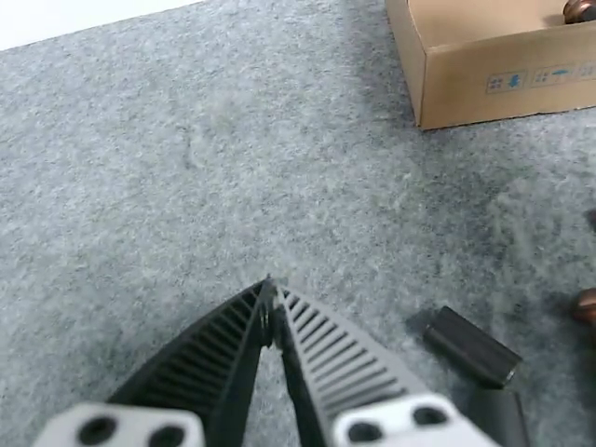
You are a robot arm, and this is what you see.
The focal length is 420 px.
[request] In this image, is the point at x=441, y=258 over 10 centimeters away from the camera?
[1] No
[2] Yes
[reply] 2
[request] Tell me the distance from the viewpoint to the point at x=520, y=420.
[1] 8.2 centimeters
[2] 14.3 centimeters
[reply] 2
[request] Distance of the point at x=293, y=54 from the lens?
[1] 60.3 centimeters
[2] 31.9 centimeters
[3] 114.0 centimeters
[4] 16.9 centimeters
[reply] 2
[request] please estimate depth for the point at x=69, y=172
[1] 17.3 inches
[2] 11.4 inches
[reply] 2
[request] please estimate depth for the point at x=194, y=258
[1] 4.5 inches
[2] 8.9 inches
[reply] 2
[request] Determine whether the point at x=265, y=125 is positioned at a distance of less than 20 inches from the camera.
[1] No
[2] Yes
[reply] 2
